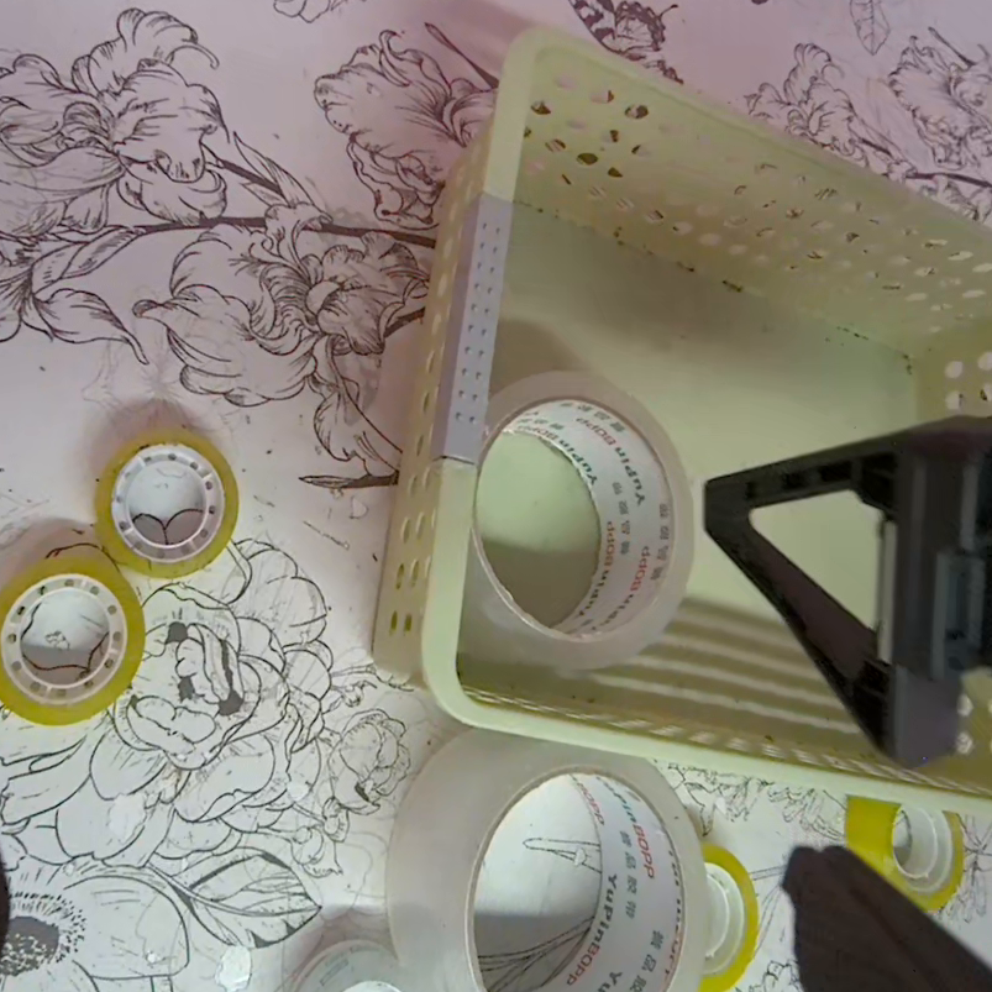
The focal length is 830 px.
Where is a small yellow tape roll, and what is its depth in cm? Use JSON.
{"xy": [923, 866], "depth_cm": 35.9}
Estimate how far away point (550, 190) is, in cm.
35.0
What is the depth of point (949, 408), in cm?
40.0
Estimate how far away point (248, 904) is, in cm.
27.2
